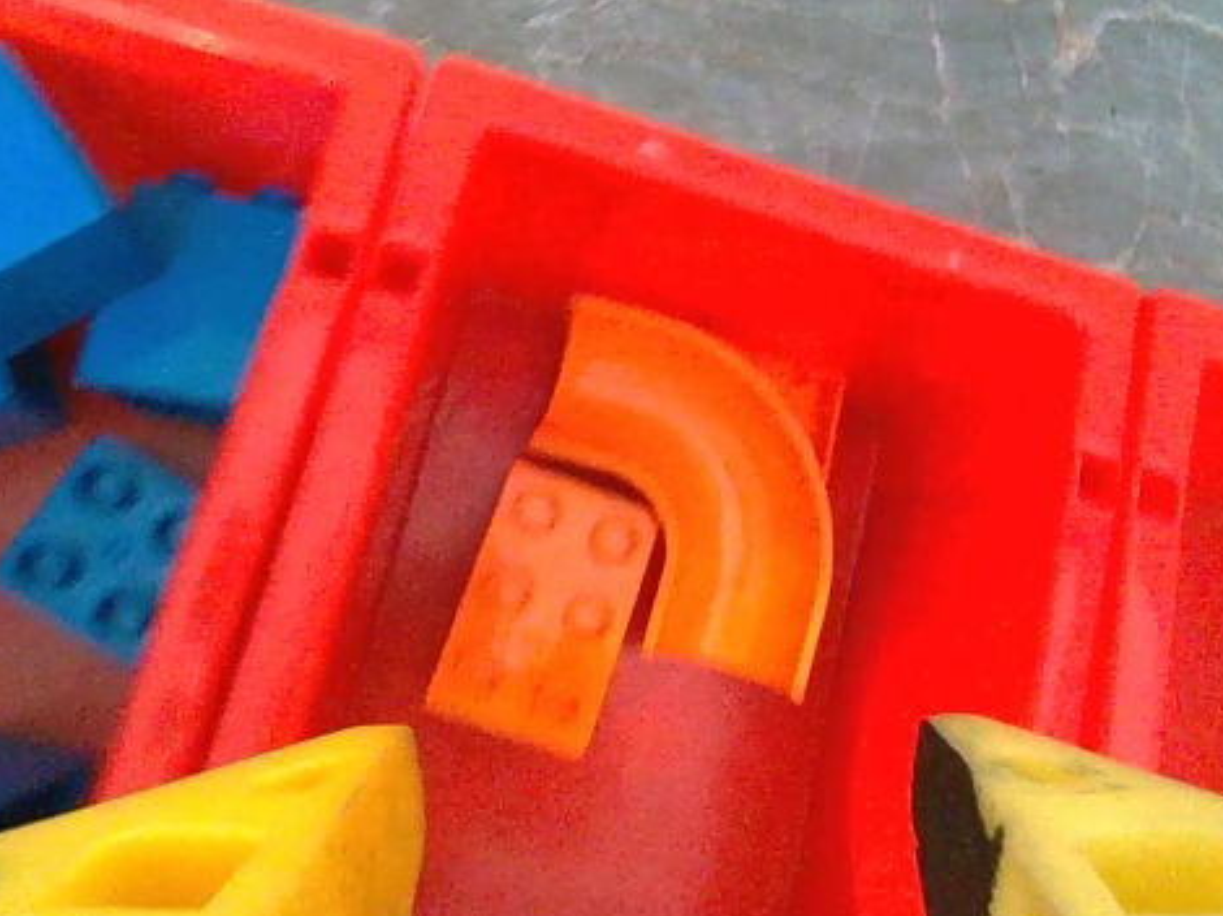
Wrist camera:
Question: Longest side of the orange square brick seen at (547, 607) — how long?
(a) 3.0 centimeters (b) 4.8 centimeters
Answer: b

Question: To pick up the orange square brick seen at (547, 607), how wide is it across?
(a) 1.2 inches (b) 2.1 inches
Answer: a

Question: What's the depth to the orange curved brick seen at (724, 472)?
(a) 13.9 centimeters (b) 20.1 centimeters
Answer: b

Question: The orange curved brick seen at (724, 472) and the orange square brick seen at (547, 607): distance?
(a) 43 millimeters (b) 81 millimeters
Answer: a

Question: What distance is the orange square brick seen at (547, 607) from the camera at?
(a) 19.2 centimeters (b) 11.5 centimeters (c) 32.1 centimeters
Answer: a

